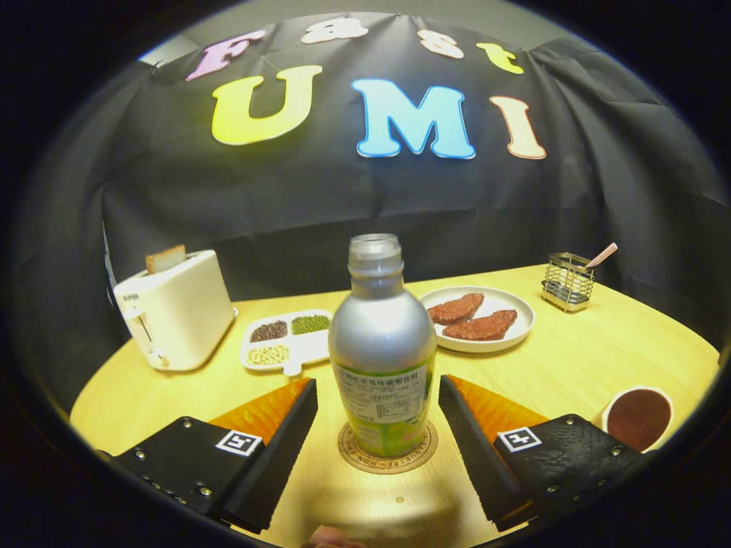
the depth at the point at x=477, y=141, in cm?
59.0
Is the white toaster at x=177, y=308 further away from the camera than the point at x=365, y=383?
yes
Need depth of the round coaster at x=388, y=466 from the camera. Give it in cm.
14.1
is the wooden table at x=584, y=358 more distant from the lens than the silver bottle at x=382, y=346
yes
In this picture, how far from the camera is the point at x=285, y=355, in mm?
314
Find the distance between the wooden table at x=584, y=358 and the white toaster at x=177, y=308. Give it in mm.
551
